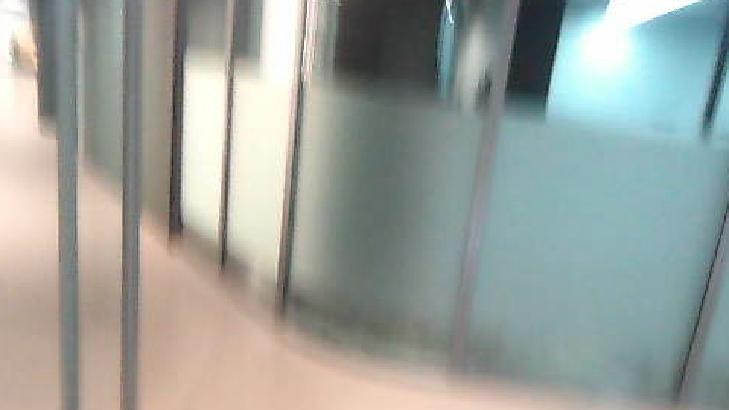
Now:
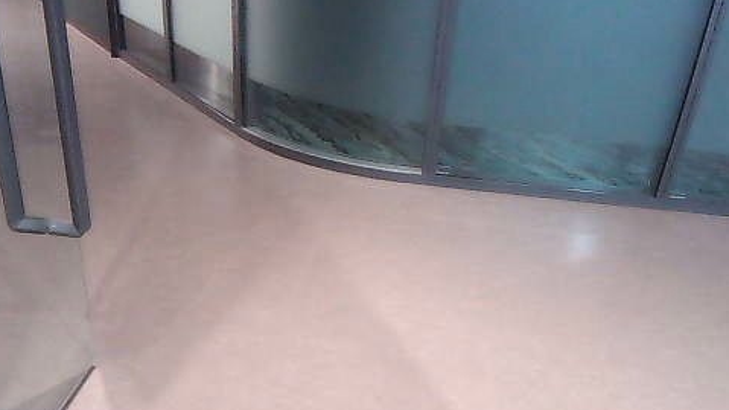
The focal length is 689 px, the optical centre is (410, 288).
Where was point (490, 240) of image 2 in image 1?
out of view
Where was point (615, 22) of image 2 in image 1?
[630, 244]
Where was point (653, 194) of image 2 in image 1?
[675, 399]
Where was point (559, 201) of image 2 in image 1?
[581, 404]
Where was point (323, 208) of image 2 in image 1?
[352, 407]
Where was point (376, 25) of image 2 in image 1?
[410, 239]
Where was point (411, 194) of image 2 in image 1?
[437, 393]
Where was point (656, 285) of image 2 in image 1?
out of view
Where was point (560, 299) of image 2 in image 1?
out of view
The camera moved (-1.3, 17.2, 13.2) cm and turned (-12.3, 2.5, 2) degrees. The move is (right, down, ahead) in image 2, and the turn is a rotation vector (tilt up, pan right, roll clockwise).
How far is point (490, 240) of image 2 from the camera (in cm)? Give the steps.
In image 1: out of view, so can't triangulate
Depth: about 222.7 cm
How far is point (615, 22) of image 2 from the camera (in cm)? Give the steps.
In image 1: (630, 244)
Lens distortion: small
Corrected for the turn = (630, 244) rotated by (12.3, -2.5, -2) degrees = (601, 85)
Disparity in y = 85 - 22 = 63 px
Pixels from centre = 85 - 288 = -203 px
Depth = (focal length * move down - pixels from centre * move ahead) / disparity = (689 * 17.2 - (-203) * 13.2) / 63 = (11850.8 - (-2679.6)) / 63 = 14530.4 / 63 = 230.6 cm
